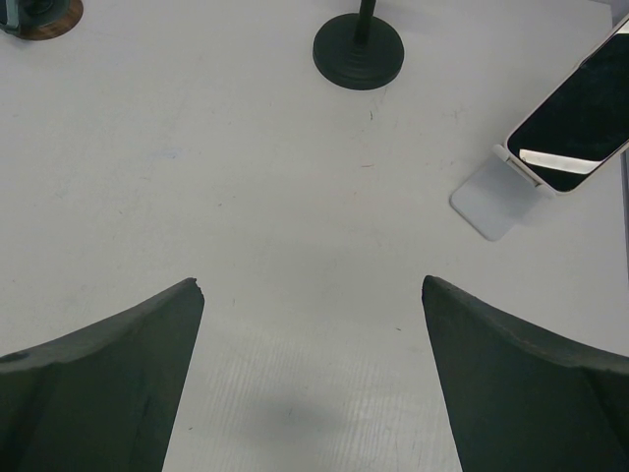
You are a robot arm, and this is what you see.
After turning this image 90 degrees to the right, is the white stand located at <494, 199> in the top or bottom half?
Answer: bottom
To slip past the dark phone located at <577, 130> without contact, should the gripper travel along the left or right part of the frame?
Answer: left
